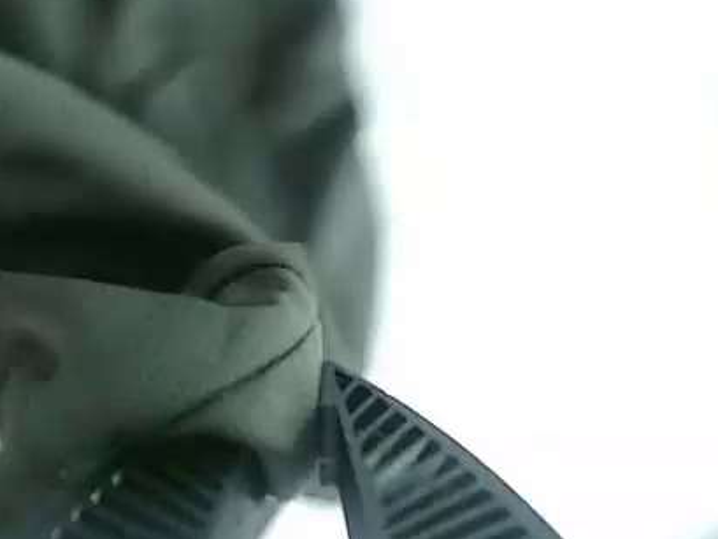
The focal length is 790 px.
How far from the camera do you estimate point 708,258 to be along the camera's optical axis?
237mm

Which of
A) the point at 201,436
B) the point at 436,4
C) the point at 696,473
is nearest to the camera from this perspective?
the point at 201,436

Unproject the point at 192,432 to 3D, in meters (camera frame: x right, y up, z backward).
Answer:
(-0.023, -0.023, -0.110)

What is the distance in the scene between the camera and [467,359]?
0.218 m

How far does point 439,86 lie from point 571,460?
113 mm

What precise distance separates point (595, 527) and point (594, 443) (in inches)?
0.99

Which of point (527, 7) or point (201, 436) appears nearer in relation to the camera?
point (201, 436)

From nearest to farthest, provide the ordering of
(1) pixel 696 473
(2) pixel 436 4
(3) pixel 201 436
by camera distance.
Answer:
(3) pixel 201 436
(2) pixel 436 4
(1) pixel 696 473

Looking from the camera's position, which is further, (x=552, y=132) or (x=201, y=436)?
(x=552, y=132)

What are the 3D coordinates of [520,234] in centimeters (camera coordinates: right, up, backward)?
(4.5, 1.0, -22.0)

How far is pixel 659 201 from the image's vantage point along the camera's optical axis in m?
0.231

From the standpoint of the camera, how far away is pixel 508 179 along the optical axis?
0.712 ft

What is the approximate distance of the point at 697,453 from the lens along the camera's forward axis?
0.242 meters

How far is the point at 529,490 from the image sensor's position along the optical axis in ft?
0.743

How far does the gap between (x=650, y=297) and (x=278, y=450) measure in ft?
0.500

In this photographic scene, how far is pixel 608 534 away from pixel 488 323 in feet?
0.246

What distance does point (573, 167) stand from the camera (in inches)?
8.74

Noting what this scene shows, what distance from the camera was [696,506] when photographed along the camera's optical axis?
0.243 m

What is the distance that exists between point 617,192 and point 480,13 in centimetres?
6.4

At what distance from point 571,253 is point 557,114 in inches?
1.53

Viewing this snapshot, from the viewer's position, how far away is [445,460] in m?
0.107

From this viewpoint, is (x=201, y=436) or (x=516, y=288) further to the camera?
(x=516, y=288)

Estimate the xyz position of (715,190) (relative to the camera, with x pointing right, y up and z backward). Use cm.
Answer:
(10.5, 2.3, -23.6)
